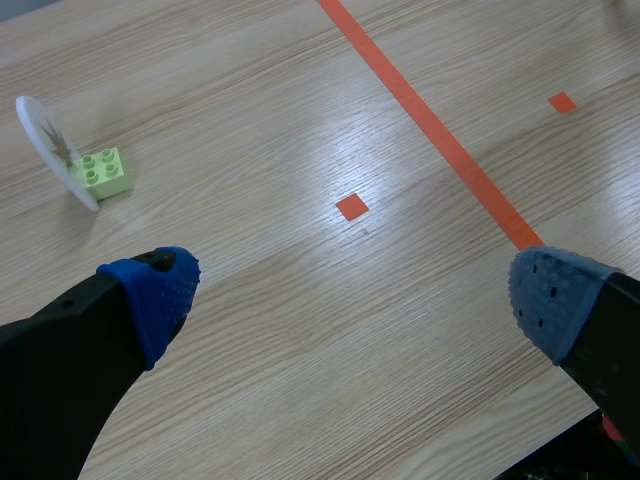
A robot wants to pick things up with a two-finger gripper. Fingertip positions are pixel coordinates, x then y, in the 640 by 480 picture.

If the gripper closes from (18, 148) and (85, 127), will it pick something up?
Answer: Yes

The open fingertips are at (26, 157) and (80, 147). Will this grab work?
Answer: Yes

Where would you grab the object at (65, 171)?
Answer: [[21, 152], [84, 132]]

